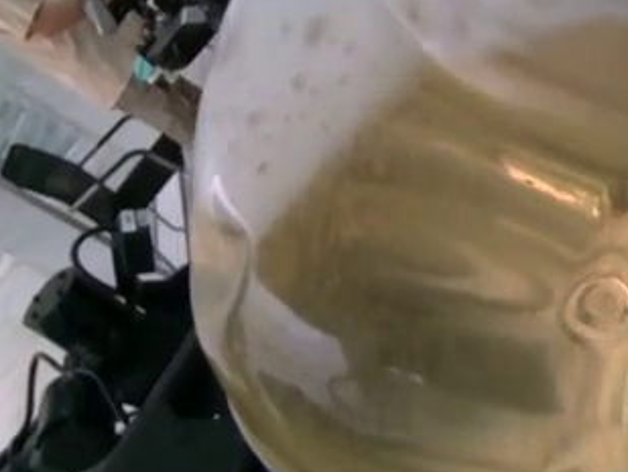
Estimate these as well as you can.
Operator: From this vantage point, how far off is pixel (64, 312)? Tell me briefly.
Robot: Relative to the camera, pixel (64, 312) sits at a depth of 21 in.
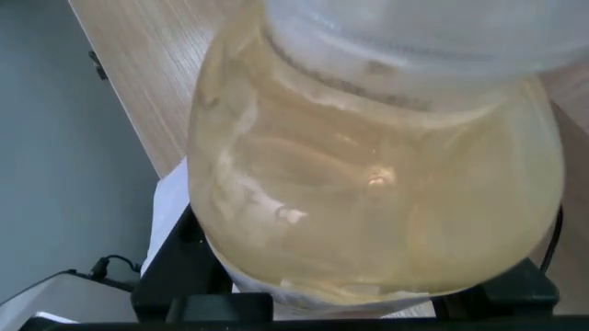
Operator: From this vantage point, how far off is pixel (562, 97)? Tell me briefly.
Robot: Relative to the camera, pixel (562, 97) sits at a depth of 14 in.
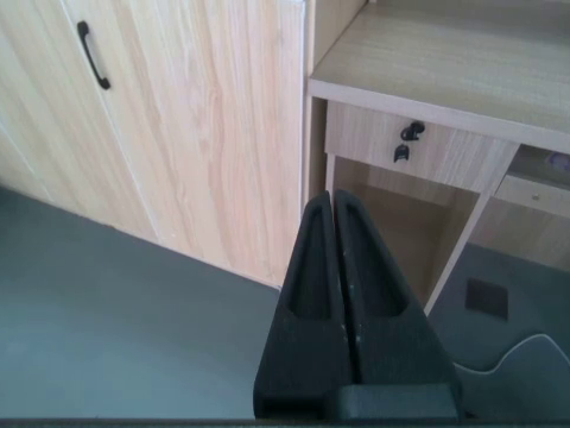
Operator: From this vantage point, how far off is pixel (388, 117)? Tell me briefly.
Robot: Relative to the camera, pixel (388, 117) sits at a depth of 24 in.
